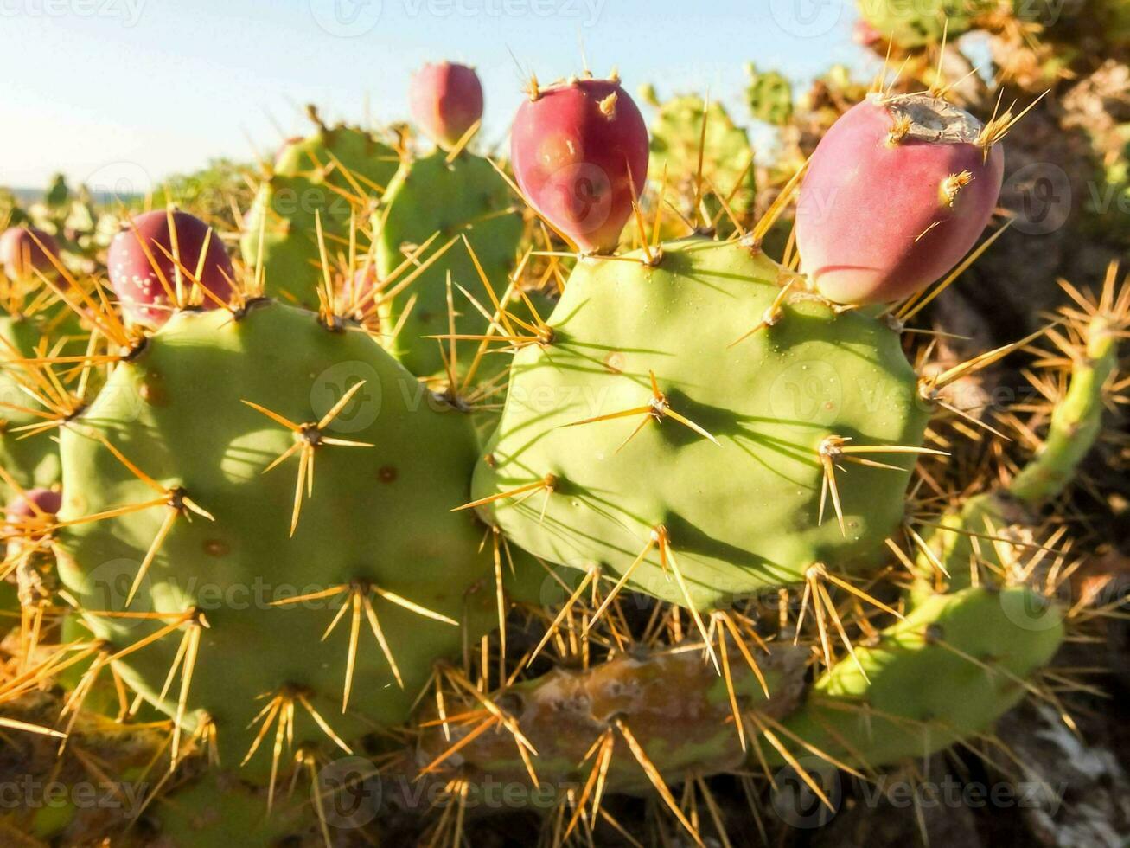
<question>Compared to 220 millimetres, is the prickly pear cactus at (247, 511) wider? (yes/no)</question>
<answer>no</answer>
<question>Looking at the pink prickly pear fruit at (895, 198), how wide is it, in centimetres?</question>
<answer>4.4 centimetres</answer>
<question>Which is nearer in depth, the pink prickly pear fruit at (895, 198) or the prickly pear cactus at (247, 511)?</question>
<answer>the pink prickly pear fruit</answer>
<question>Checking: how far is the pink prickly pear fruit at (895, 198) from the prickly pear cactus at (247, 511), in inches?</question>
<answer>7.9 inches</answer>
